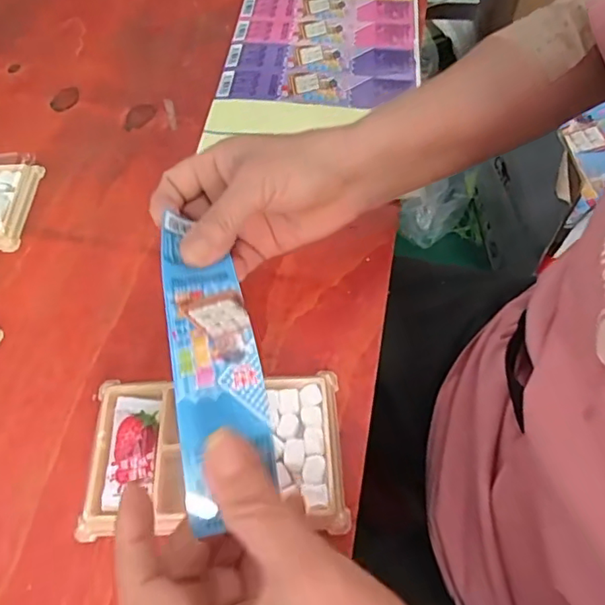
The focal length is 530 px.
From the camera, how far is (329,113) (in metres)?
0.421

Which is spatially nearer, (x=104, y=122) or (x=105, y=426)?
(x=105, y=426)

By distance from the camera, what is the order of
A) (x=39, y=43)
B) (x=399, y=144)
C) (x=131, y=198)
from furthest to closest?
1. (x=39, y=43)
2. (x=131, y=198)
3. (x=399, y=144)

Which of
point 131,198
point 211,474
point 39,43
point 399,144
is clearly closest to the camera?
point 211,474

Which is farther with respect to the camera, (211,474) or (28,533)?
(28,533)

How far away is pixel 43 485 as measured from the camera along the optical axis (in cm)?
30.1

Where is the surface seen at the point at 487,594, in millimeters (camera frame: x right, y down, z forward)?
(95, 148, 311)

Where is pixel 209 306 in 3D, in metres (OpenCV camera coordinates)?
(-0.045, 0.001, 0.254)

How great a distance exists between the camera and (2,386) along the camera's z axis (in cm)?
32.6

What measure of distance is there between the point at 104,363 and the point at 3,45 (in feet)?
1.218

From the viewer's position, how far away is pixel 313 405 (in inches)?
12.12

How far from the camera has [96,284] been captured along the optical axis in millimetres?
358

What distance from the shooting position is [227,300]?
10.14 inches

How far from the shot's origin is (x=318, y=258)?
0.359 metres

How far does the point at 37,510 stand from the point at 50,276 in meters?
0.148

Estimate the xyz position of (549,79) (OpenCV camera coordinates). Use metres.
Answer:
(0.151, -0.137, 0.313)

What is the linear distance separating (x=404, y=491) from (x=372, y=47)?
1.230 ft

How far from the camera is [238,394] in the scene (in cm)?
23.0

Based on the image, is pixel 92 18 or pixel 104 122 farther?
pixel 92 18

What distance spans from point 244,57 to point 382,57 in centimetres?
12.4

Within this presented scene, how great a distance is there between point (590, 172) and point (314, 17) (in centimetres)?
59.3

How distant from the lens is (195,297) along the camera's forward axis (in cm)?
25.7
